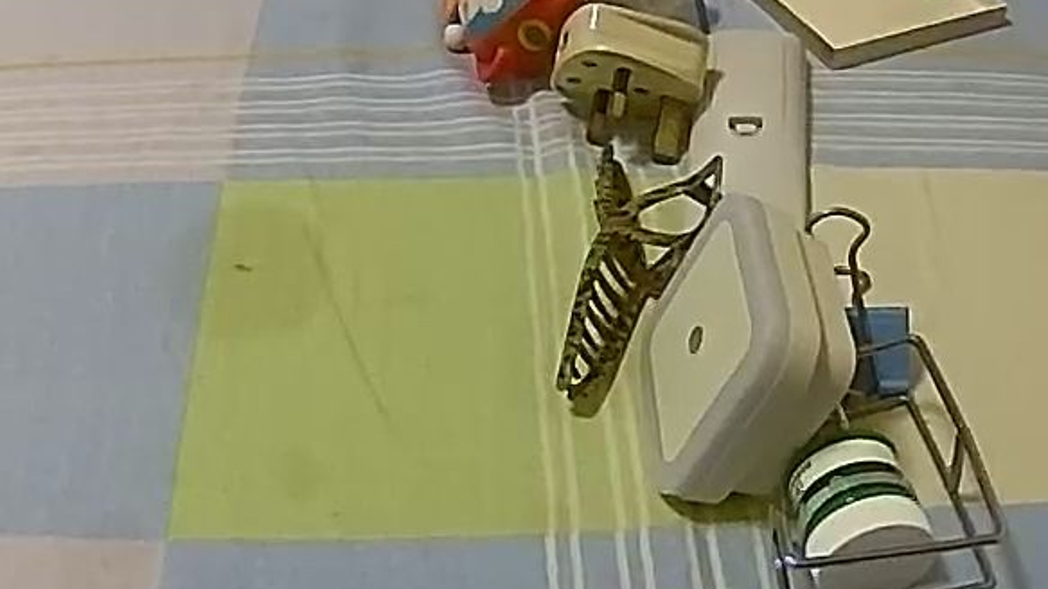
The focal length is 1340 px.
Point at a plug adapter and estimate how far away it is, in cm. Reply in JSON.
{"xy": [626, 69], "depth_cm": 43.2}
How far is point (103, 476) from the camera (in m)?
0.33
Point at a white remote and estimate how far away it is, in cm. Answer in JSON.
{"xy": [770, 123], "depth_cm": 43.9}
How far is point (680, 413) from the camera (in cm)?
33.4
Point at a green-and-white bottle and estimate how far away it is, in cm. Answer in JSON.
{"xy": [860, 500], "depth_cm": 31.3}
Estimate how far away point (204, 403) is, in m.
0.35
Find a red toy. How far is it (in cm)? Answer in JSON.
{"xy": [515, 6], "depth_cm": 44.6}
